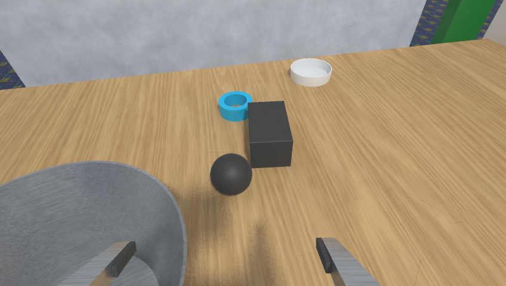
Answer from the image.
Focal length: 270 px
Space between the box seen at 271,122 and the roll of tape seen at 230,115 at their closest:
0.02 meters
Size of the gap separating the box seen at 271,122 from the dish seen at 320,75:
0.11 meters
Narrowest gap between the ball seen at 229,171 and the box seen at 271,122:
0.01 meters
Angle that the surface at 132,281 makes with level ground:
0°
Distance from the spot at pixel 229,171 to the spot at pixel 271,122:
0.08 meters
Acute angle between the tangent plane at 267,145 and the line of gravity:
2°
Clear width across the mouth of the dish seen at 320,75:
0.06 meters
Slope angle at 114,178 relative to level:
70°
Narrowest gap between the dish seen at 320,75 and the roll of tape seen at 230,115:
0.10 meters
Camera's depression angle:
43°
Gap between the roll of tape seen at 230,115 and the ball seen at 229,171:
0.09 meters
